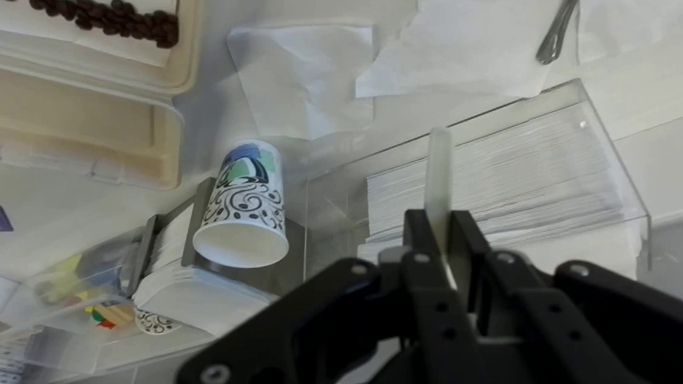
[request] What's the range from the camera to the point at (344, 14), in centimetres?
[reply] 35.4 centimetres.
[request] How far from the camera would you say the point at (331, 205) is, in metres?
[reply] 0.570 metres.
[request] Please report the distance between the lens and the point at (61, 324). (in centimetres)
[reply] 74.3 centimetres.
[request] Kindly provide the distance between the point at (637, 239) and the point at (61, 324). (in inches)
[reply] 32.4 inches.
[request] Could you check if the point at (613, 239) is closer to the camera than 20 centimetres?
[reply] No.
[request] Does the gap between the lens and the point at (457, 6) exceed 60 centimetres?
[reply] No.
